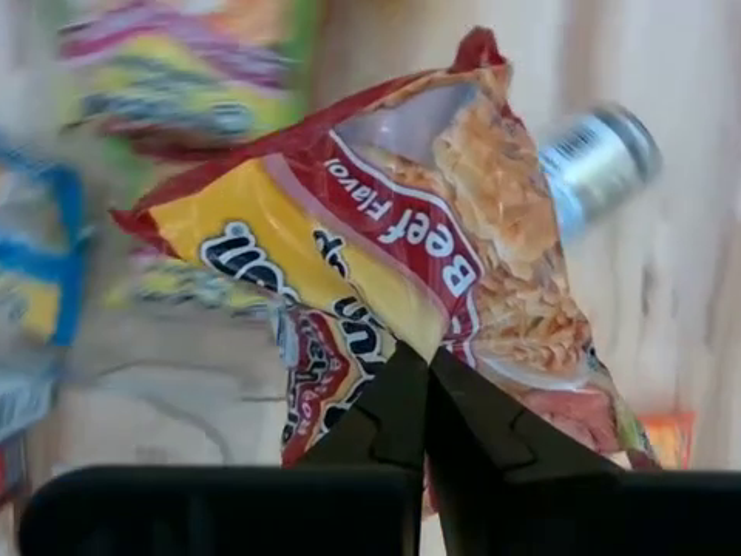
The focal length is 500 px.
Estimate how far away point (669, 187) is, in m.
0.333
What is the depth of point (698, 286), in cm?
33.9
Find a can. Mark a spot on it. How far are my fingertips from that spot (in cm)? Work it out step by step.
Where the fingertips would meet: at (427, 366), depth ~ 10.9 cm
Can: at (602, 161), depth ~ 27.6 cm
Ahead = object depth - fingertip depth = 27.6 - 10.9 = 16.7 cm
Right of the fingertips ~ 11.3 cm
Down from the fingertips ~ -8.5 cm
Straight-line distance = sqrt(ahead**2 + right**2 + down**2) = sqrt(16.7**2 + 11.3**2 + (-8.5)**2) = 21.9 cm
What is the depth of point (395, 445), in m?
0.063
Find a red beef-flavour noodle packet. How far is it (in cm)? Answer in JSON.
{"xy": [375, 213], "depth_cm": 10.8}
